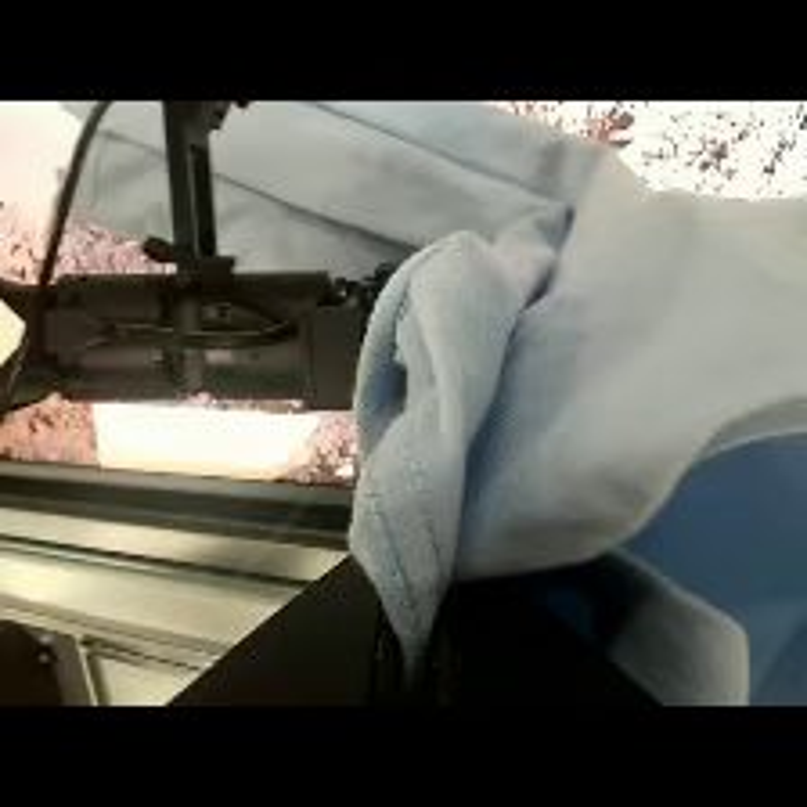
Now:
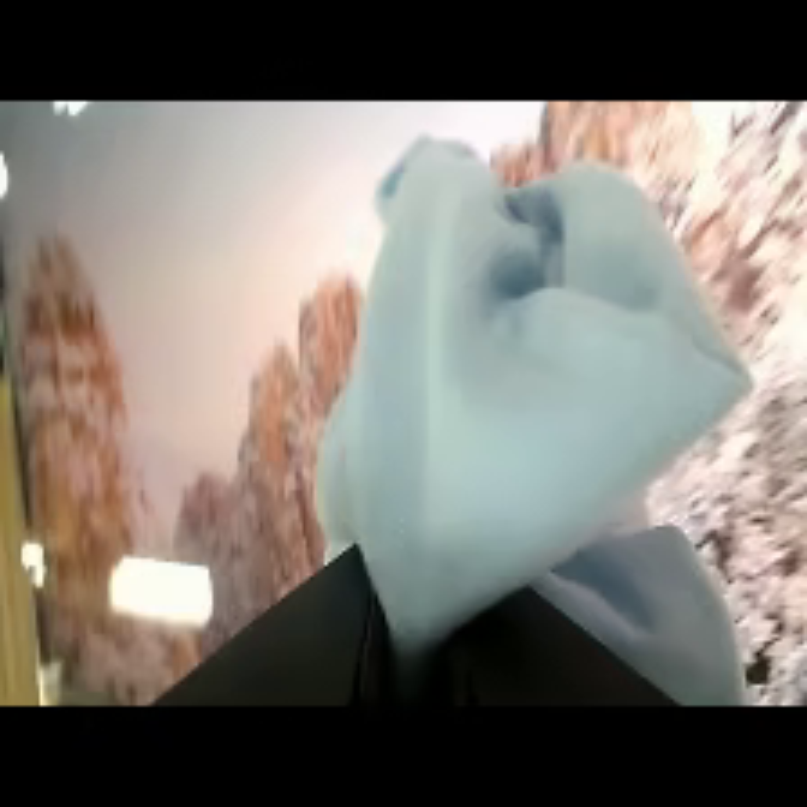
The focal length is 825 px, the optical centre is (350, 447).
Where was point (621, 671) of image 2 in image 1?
on the gripper
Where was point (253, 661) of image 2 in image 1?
on the gripper
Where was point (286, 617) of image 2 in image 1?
on the gripper
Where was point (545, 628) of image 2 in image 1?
on the gripper
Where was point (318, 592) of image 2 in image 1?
on the gripper
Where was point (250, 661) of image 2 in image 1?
on the gripper
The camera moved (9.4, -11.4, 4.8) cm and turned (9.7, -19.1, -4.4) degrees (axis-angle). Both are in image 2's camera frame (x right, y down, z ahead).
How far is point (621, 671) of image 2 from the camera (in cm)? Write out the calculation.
In image 1: it moves with the camera, so can't triangulate
Estimated depth: about 11.1 cm
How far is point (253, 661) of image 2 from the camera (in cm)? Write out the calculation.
In image 1: it moves with the camera, so can't triangulate
Estimated depth: about 11.4 cm
